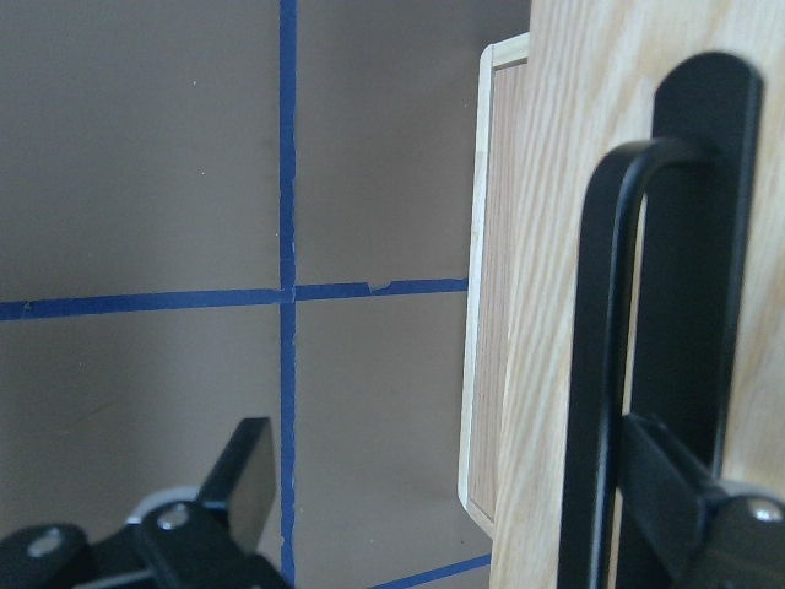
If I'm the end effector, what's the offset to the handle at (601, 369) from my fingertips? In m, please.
Right by 0.036 meters, up by 0.025 meters, back by 0.019 meters
